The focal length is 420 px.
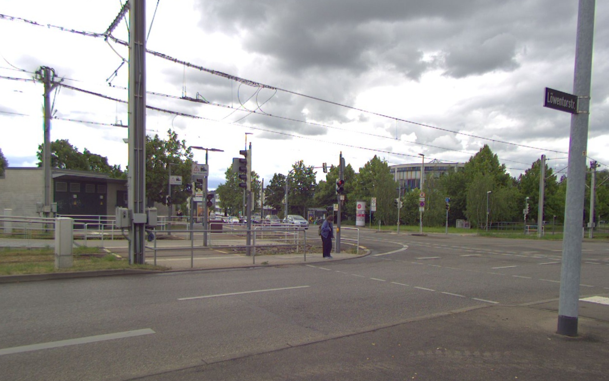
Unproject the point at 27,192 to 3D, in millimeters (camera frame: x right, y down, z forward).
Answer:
(-17877, 128, 25714)

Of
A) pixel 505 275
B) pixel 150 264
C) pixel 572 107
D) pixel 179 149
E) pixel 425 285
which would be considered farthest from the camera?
pixel 179 149

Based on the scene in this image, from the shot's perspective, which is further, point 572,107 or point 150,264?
point 150,264

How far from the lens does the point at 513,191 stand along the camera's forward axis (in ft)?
218

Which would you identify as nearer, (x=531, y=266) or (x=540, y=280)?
(x=540, y=280)

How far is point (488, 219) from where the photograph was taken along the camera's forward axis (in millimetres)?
71141

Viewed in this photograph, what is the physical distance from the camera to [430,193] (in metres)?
57.6

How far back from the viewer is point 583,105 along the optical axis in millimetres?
5327

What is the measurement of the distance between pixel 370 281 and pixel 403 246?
11238 mm

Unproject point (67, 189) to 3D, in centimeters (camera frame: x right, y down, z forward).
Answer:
(-1587, -11, 2690)

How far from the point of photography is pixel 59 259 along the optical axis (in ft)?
31.4

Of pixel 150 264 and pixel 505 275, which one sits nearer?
pixel 150 264

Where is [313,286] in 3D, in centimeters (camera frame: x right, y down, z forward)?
(18, 188, 852)

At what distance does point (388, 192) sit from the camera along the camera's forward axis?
62.8 m

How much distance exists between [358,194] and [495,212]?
927 inches

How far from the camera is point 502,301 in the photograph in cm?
735

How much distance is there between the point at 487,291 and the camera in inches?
335

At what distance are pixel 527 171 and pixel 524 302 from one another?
70.9m

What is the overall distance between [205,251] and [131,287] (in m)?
7.40

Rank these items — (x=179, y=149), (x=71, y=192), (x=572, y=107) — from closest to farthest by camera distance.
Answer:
1. (x=572, y=107)
2. (x=71, y=192)
3. (x=179, y=149)

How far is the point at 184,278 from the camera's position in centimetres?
882

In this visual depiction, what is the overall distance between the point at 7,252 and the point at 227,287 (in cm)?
892

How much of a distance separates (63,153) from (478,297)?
5102cm
